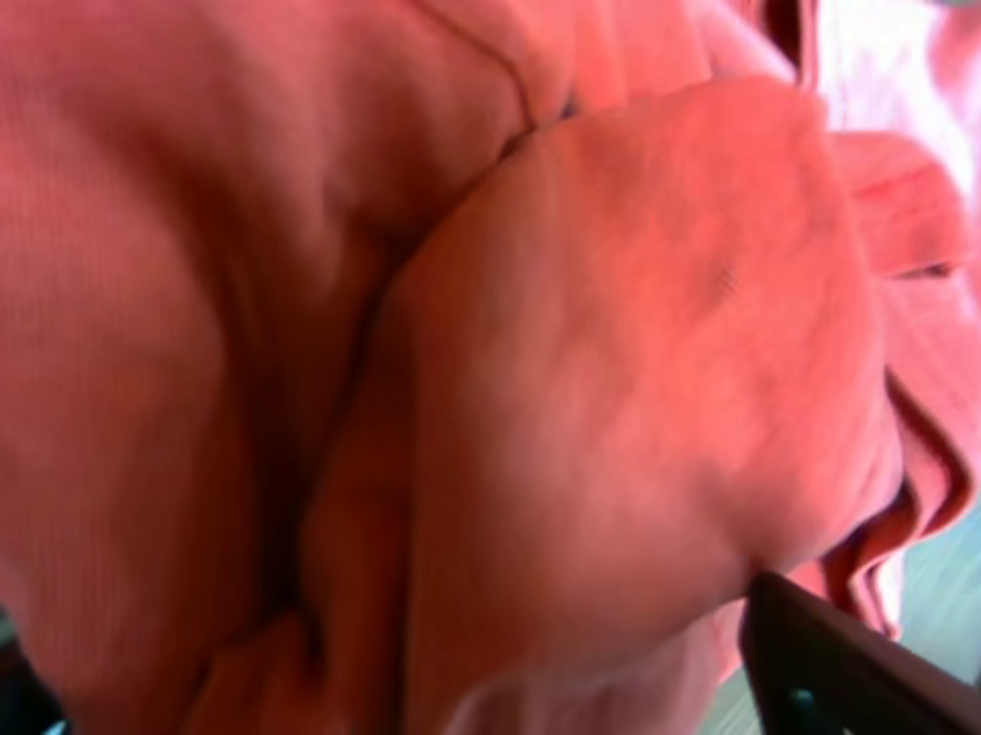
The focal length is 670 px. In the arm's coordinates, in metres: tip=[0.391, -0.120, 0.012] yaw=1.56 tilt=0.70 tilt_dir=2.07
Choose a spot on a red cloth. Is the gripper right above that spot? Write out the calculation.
Red cloth: pixel (356, 374)
Where the gripper would land: (447, 604)
Gap right in the picture ≈ -0.009 m
Gap up in the picture ≈ 0.033 m
Picture right, in the arm's axes = (cos(yaw), sin(yaw)) = (cos(1.56), sin(1.56)) = (0.011, 1.000)
Picture up, in the arm's axes = (-sin(yaw), cos(yaw)) = (-1.000, 0.011)
Move = gap right × picture right + gap up × picture up = -0.009 × (0.011, 1.000) + 0.033 × (-1.000, 0.011) = (-0.033, -0.009) m
Goal = tip + move = (0.391, -0.120) + (-0.033, -0.009) = (0.358, -0.129) m
Distance to move = √((-0.033)² + (-0.009)²) = 0.034 m
Lined up (within 0.02 m)? 0.034 ≥ 0.02, so no
